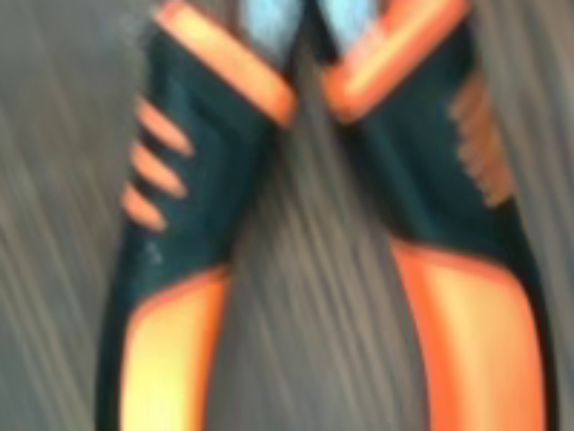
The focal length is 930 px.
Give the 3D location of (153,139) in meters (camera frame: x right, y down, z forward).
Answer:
(-0.016, -0.009, 0.107)

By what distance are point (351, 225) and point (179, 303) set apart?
26 millimetres

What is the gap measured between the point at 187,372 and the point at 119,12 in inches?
1.78

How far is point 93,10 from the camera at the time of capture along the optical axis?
0.116 m

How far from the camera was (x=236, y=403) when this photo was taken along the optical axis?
0.126 metres

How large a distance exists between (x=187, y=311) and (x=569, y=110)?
5.1 cm

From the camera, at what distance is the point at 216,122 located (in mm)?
105

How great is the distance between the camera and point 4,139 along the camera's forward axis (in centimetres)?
11.9

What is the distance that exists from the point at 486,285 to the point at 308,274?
2.4 cm

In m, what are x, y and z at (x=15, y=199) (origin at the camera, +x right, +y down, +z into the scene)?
(-0.036, -0.002, 0.121)

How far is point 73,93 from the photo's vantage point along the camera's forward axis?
118mm

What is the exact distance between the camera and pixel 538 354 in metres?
0.112

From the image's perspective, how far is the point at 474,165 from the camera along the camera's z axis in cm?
10.7

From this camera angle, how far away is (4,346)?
0.409 ft

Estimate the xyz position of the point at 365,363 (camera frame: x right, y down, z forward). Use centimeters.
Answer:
(1.0, 1.9, 12.5)

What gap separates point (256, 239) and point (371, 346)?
0.067 ft

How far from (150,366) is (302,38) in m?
0.043

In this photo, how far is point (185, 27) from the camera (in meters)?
0.106
